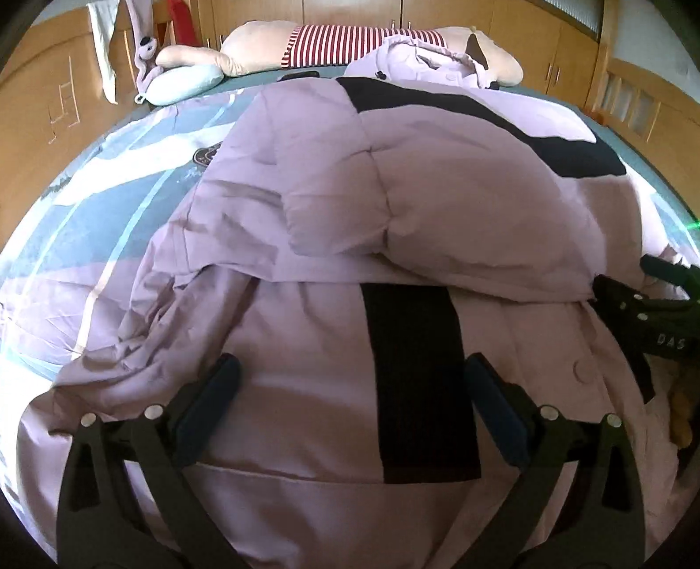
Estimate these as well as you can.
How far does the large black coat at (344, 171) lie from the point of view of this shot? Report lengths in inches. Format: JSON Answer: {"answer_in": null}
